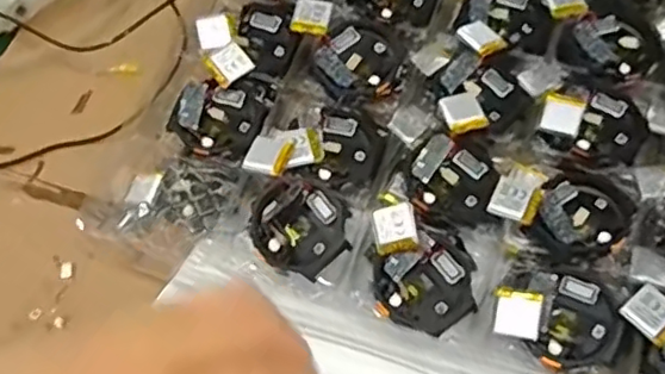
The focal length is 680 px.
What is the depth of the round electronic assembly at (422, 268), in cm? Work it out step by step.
Endpoints: (408, 203), (408, 327)
Actual size ≈ 6.2 cm
Size in the image = 327 - 203 = 124 px
Depth = focal length × actual size / size in the image = 680 × 6.2 / 124 = 34.0 cm
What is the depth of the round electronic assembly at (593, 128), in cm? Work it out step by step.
Endpoints: (537, 128), (648, 128)
Actual size ≈ 6.1 cm
Size in the image = 648 - 537 = 111 px
Depth = focal length × actual size / size in the image = 680 × 6.1 / 111 = 37.4 cm
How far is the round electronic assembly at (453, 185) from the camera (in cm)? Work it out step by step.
Endpoints: (406, 176), (500, 176)
Actual size ≈ 5.1 cm
Size in the image = 500 - 406 = 94 px
Depth = focal length × actual size / size in the image = 680 × 5.1 / 94 = 36.9 cm
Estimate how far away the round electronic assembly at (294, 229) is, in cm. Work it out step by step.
Endpoints: (309, 179), (309, 280)
Actual size ≈ 5.3 cm
Size in the image = 280 - 179 = 101 px
Depth = focal length × actual size / size in the image = 680 × 5.3 / 101 = 35.7 cm
